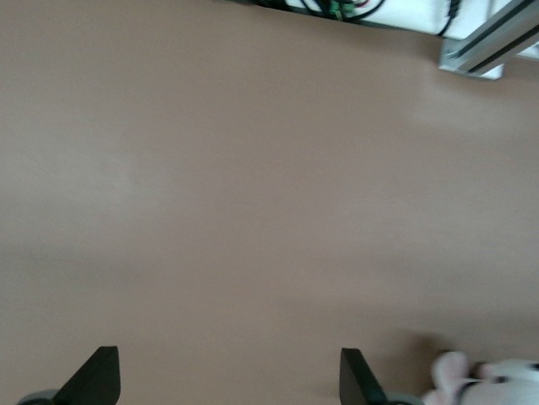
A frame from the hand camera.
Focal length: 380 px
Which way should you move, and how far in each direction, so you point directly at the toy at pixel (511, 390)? Right: 10.4 inches; down: 4.5 inches.
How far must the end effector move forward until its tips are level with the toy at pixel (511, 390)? 7.5 inches.
